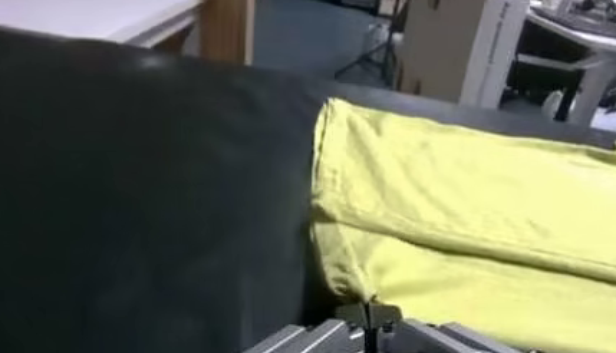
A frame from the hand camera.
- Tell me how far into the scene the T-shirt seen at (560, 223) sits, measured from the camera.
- In this image, the depth of the T-shirt seen at (560, 223) is roughly 345 millimeters.
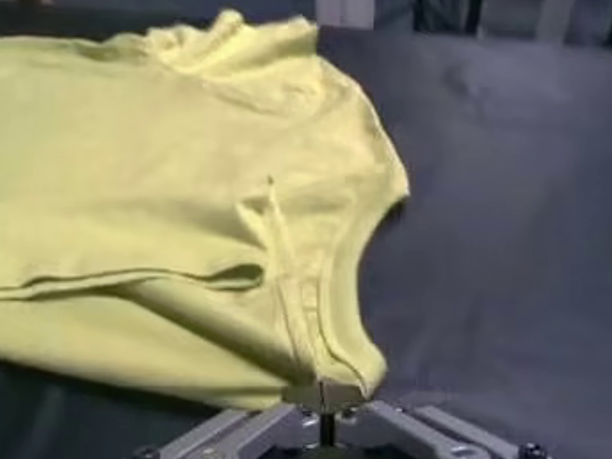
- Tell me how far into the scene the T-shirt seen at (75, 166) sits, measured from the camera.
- In this image, the depth of the T-shirt seen at (75, 166) is roughly 382 millimeters.
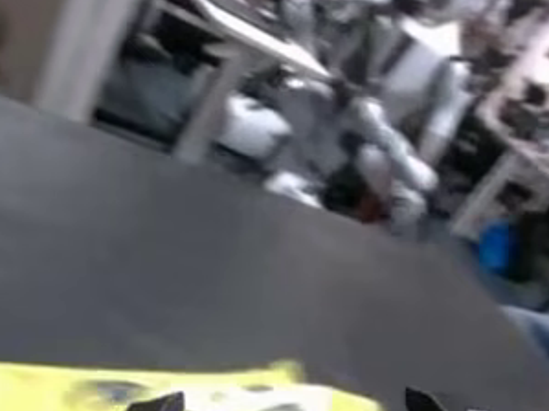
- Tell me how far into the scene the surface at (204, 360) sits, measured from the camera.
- In this image, the depth of the surface at (204, 360) is roughly 403 millimeters.
